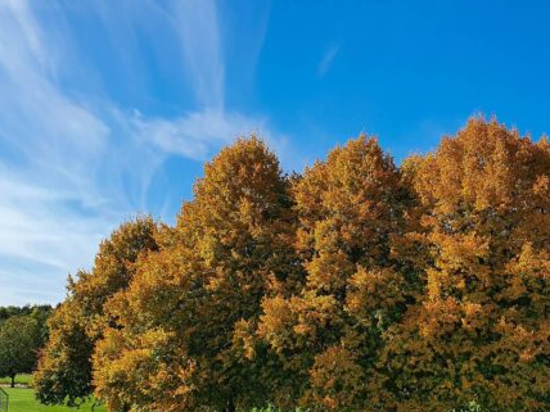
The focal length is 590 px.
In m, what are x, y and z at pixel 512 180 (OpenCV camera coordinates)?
(10.63, -1.16, 25.82)

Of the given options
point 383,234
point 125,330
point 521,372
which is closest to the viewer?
point 521,372

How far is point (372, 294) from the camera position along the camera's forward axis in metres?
25.8

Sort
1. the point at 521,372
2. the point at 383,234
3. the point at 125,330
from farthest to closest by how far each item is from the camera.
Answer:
the point at 125,330 > the point at 383,234 > the point at 521,372

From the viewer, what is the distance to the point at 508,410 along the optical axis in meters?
23.3

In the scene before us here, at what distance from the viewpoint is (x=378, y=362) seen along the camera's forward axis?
25116 mm

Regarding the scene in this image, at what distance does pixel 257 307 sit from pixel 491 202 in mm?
12326

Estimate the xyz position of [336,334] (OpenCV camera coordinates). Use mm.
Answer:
(2797, 5899, 26724)

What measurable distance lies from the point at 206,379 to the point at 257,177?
35.7ft

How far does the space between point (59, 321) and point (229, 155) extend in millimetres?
20850

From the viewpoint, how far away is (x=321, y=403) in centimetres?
2537

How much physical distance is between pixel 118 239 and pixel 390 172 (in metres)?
22.6

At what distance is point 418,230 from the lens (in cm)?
2769

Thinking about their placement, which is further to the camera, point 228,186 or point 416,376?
point 228,186

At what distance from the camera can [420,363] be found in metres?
24.1

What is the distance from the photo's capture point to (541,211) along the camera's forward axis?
26.4 m

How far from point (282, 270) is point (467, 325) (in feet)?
32.7

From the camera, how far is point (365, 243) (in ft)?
90.8

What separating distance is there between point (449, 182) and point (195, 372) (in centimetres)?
1522

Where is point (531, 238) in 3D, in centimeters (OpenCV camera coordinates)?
(1113, 138, 2476)

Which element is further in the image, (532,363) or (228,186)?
(228,186)

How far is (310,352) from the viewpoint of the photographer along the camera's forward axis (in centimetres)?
2674

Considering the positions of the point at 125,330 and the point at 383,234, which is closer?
the point at 383,234
